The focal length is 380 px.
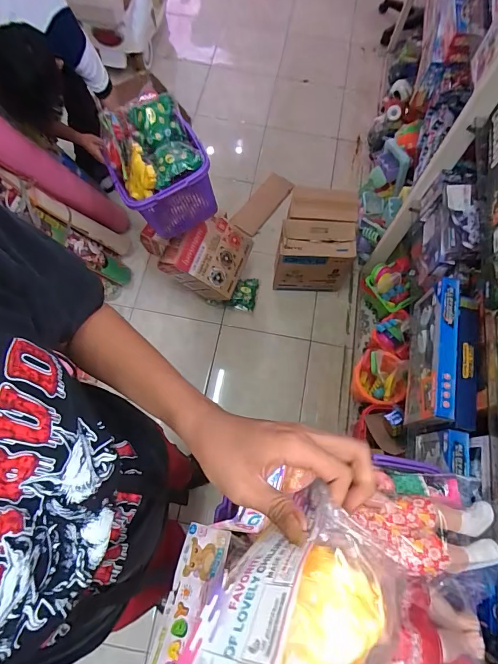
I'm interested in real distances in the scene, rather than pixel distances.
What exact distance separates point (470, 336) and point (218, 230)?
0.94 m

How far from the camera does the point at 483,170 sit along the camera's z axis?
98.4cm

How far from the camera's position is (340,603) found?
0.23 meters

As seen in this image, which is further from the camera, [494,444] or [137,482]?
[494,444]

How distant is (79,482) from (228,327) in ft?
4.25

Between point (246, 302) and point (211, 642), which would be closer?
point (211, 642)

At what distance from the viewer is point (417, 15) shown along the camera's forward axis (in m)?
1.78

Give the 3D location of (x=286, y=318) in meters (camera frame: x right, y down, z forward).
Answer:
(0.165, -0.058, 1.634)

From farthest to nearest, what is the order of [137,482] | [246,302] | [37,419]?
[246,302], [137,482], [37,419]

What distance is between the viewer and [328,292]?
168.2 cm

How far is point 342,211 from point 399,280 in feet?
1.17

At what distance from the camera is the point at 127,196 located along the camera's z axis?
1.16 m

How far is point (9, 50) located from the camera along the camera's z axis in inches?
41.11

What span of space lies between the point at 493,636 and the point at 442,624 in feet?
0.75

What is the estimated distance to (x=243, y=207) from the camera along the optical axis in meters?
1.84

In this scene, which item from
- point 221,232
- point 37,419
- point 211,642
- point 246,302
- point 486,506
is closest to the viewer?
point 211,642

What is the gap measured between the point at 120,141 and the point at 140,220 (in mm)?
555

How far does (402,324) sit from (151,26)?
6.948ft

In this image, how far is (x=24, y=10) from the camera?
984 millimetres

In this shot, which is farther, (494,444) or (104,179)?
(104,179)

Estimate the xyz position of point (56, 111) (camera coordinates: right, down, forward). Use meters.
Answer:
(-0.565, -0.648, 1.107)

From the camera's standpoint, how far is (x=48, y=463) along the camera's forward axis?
31.5 cm

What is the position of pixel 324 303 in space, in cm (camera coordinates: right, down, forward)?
(32.8, -12.3, 164.4)
